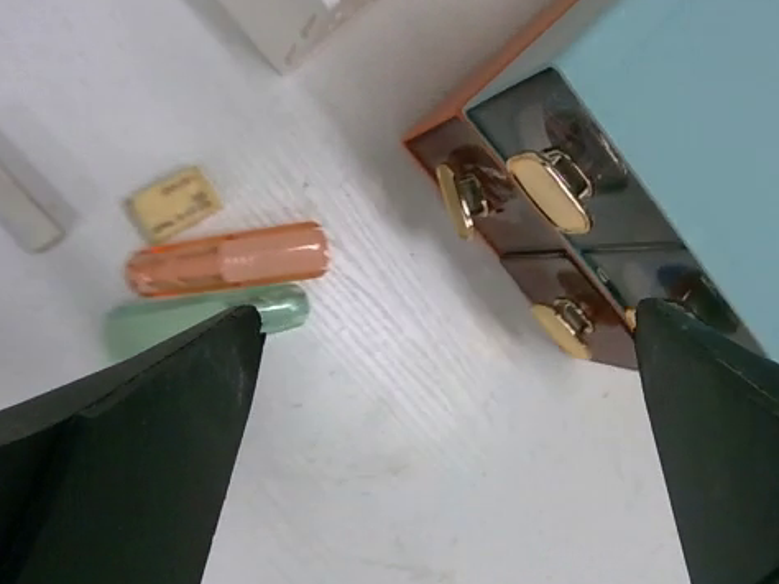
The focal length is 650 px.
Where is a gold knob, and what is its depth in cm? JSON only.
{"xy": [567, 324], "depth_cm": 31.9}
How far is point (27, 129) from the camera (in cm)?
26.5
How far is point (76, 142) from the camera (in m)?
0.273
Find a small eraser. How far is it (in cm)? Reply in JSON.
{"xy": [179, 201], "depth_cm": 27.9}
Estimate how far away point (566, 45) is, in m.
0.211
